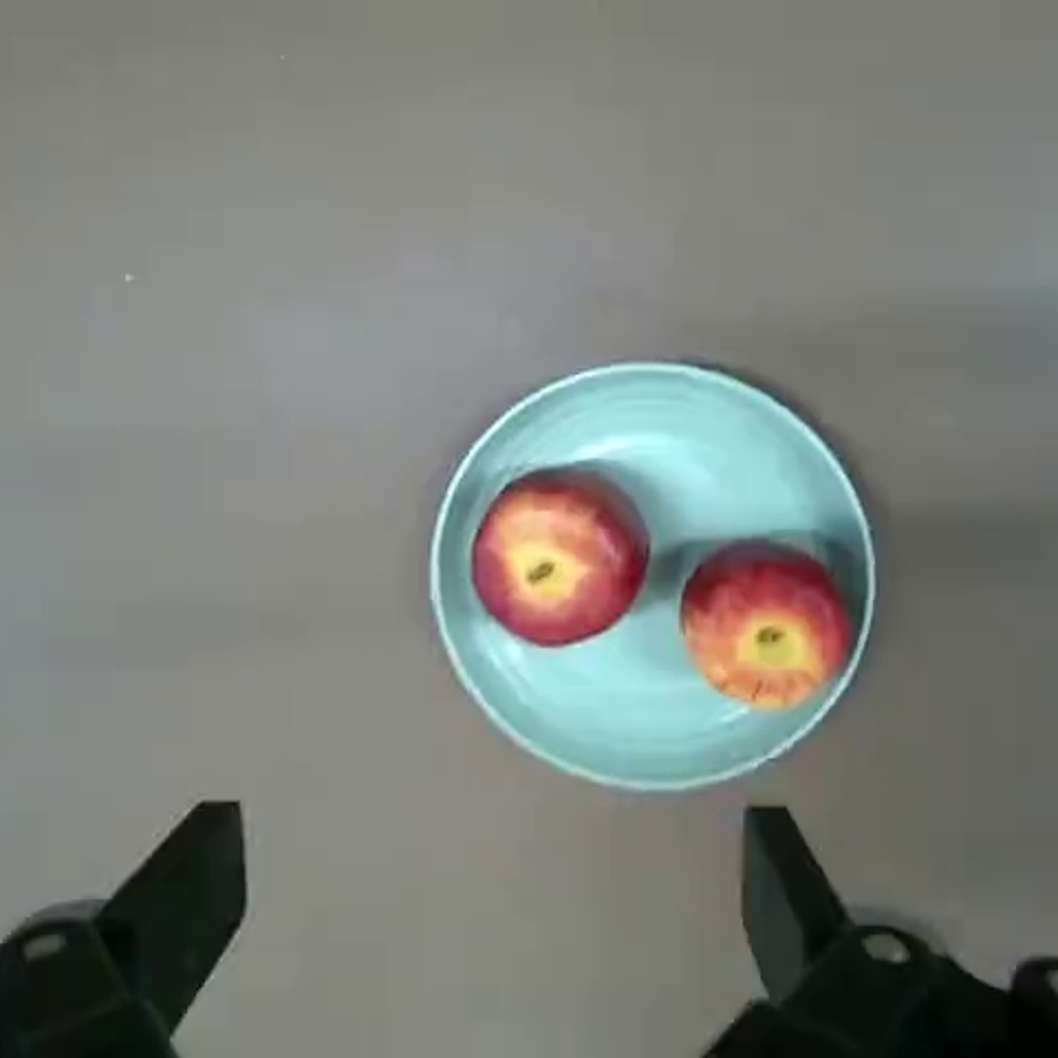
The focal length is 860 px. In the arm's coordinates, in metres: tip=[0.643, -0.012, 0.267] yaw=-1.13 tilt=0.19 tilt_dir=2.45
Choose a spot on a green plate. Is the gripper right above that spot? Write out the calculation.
Green plate: pixel (719, 463)
Where the gripper would land: (614, 568)
Offset right in the picture ≈ 0.041 m
Offset up in the picture ≈ 0.036 m
Picture right, in the arm's axes = (cos(yaw), sin(yaw)) = (cos(-1.13), sin(-1.13)) = (0.427, -0.904)
Picture up, in the arm's axes = (-sin(yaw), cos(yaw)) = (0.904, 0.427)
Move = offset right × picture right + offset up × picture up = 0.041 × (0.427, -0.904) + 0.036 × (0.904, 0.427) = (0.050, -0.022) m
Target = tip + move = (0.643, -0.012) + (0.050, -0.022) = (0.693, -0.034) m
Length of the move = √(0.050² + (-0.022)²) = 0.055 m
Lined up (within 0.02 m)? 0.055 ≥ 0.02, so no
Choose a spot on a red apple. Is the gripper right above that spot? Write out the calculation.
Red apple: pixel (563, 538)
Where the gripper would land: (614, 568)
Offset right in the picture ≈ -0.021 m
Offset up in the picture ≈ 0.012 m
Picture right, in the arm's axes = (cos(yaw), sin(yaw)) = (cos(-1.13), sin(-1.13)) = (0.427, -0.904)
Picture up, in the arm's axes = (-sin(yaw), cos(yaw)) = (0.904, 0.427)
Move = offset right × picture right + offset up × picture up = -0.021 × (0.427, -0.904) + 0.012 × (0.904, 0.427) = (0.002, 0.024) m
Target = tip + move = (0.643, -0.012) + (0.002, 0.024) = (0.645, 0.012) m
Length of the move = √(0.002² + 0.024²) = 0.024 m
Lined up (within 0.02 m)? 0.024 ≥ 0.02, so no
